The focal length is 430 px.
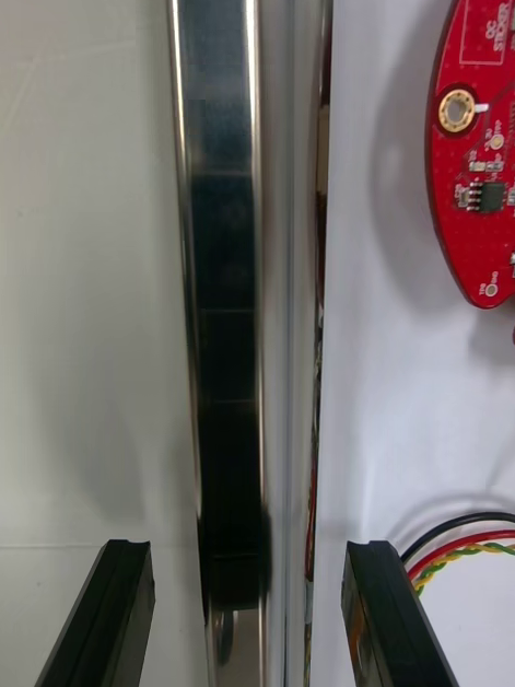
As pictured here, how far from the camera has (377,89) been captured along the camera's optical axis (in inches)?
3.20

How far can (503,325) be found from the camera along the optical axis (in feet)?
0.312

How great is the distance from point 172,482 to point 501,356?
0.083 meters

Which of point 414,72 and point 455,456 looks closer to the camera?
point 414,72

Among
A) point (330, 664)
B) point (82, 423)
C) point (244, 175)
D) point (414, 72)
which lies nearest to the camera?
point (244, 175)

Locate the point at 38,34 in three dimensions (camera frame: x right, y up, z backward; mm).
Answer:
(-41, 58, -79)

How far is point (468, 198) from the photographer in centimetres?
7.3

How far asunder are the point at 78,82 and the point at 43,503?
99 millimetres

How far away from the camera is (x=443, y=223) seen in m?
0.074

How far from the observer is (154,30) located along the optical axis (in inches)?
3.09

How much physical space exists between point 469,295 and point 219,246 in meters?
0.047

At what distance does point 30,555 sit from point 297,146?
0.124 meters

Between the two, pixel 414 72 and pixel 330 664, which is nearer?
pixel 414 72

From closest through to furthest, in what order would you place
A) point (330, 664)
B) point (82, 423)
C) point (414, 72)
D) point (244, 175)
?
point (244, 175) < point (414, 72) < point (82, 423) < point (330, 664)

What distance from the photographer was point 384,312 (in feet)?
0.308

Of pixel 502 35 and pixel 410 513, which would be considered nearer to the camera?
pixel 502 35

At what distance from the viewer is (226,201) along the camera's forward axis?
0.201 ft

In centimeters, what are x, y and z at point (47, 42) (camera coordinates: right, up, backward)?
(-3.9, 5.6, -7.9)

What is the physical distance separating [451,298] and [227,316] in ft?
0.176

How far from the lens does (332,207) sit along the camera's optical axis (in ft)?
0.287

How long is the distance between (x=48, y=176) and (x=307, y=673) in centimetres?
14.7

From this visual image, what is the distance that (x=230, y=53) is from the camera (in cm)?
5.6

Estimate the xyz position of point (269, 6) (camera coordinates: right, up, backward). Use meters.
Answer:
(0.002, 0.060, -0.076)
